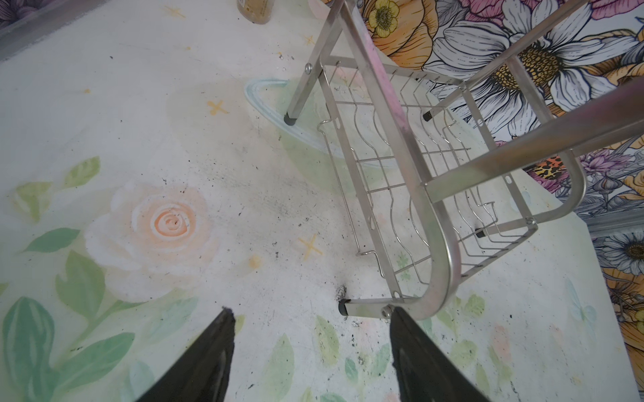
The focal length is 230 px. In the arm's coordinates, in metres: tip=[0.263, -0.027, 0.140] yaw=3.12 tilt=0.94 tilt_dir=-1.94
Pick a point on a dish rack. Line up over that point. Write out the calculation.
Dish rack: at (417, 171)
Spot straight below the gripper: (254, 307)
Offset right in the image ≈ 0.061 m
Offset up in the image ≈ 0.074 m
Image right, in the arm's axes = (cos(yaw), sin(yaw)) = (cos(3.12), sin(3.12)) = (-1.000, 0.022)
Image up, in the arm's axes = (-sin(yaw), cos(yaw)) = (-0.022, -1.000)
Move = offset right * image right + offset up * image up = 0.061 * (-1.000, 0.022) + 0.074 * (-0.022, -1.000) = (-0.063, -0.073) m
New position = tip + move = (0.263, -0.027) + (-0.063, -0.073) = (0.200, -0.100) m
Distance to move = sqrt((-0.063)^2 + (-0.073)^2) = 0.096 m
Already lined up (within 0.02 m)? 0.096 >= 0.02, so no
